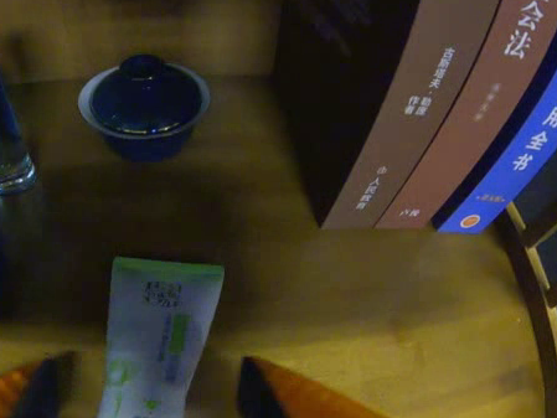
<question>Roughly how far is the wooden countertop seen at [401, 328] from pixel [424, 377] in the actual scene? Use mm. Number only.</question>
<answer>35</answer>
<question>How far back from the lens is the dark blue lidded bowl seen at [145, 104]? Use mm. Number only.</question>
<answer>203</answer>
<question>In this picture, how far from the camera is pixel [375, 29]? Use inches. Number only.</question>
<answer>6</answer>
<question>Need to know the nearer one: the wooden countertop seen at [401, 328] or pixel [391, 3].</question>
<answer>pixel [391, 3]</answer>
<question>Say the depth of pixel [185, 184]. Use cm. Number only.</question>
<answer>24</answer>
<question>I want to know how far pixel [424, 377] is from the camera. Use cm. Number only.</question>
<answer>19</answer>
